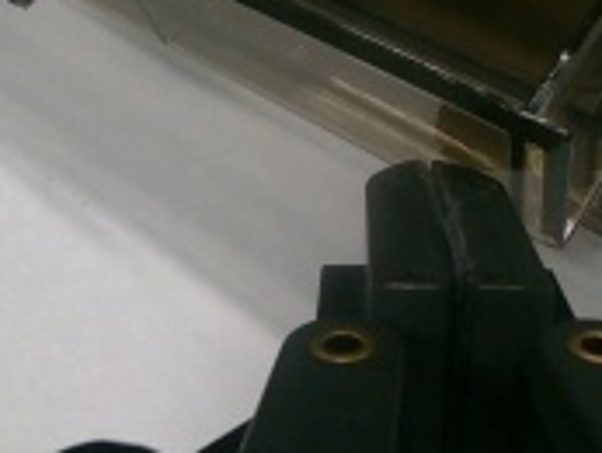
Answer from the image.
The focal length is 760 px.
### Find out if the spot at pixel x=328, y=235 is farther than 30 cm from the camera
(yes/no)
no

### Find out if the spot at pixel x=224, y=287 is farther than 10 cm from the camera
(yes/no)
yes

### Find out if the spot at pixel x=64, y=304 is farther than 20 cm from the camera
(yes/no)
no

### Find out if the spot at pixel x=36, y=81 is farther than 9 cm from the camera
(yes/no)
yes

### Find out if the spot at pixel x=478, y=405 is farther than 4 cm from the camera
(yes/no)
yes

